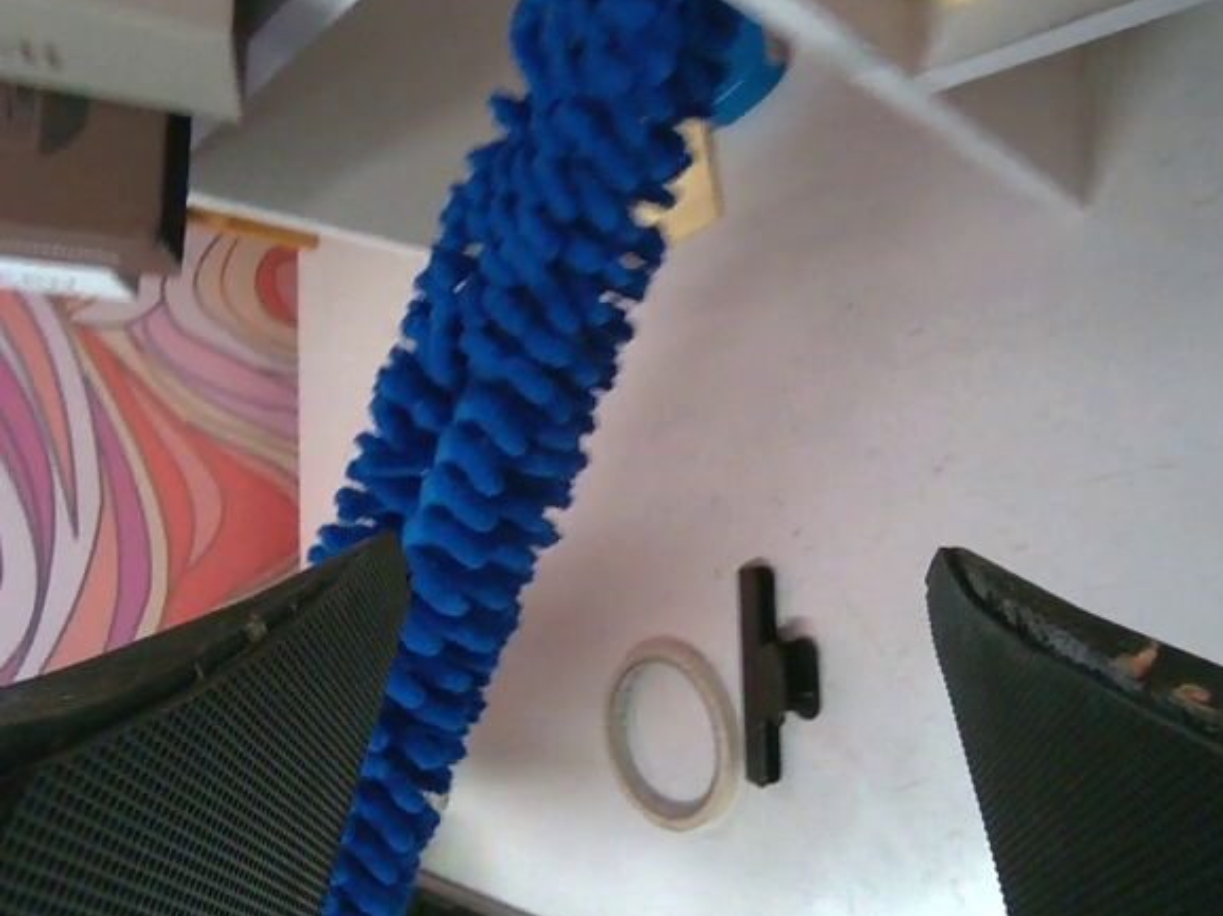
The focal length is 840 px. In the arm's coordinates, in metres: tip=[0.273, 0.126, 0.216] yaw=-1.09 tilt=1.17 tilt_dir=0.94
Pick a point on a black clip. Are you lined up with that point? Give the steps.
Black clip: pixel (777, 665)
Where the gripper would land if lowered vertically: (1095, 557)
Offset right in the picture ≈ -0.128 m
Offset up in the picture ≈ -0.051 m
Picture right, in the arm's axes = (cos(yaw), sin(yaw)) = (cos(-1.09), sin(-1.09)) = (0.462, -0.887)
Picture up, in the arm's axes = (-sin(yaw), cos(yaw)) = (0.887, 0.462)
Move = offset right × picture right + offset up × picture up = -0.128 × (0.462, -0.887) + (-0.051) × (0.887, 0.462) = (-0.104, 0.090) m
Goal = tip + move = (0.273, 0.126) + (-0.104, 0.090) = (0.169, 0.216) m
Distance to move = √((-0.104)² + 0.090²) = 0.138 m
Lined up (within 0.02 m)? 0.138 ≥ 0.02, so no
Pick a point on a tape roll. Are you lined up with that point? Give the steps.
Tape roll: pixel (680, 815)
Where the gripper would land if lowered vertically: (1095, 557)
Offset right in the picture ≈ -0.202 m
Offset up in the picture ≈ -0.136 m
Picture right, in the arm's axes = (cos(yaw), sin(yaw)) = (cos(-1.09), sin(-1.09)) = (0.462, -0.887)
Picture up, in the arm's axes = (-sin(yaw), cos(yaw)) = (0.887, 0.462)
Move = offset right × picture right + offset up × picture up = -0.202 × (0.462, -0.887) + (-0.136) × (0.887, 0.462) = (-0.214, 0.116) m
Goal = tip + move = (0.273, 0.126) + (-0.214, 0.116) = (0.059, 0.242) m
Distance to move = √((-0.214)² + 0.116²) = 0.243 m
Lined up (within 0.02 m)? 0.243 ≥ 0.02, so no
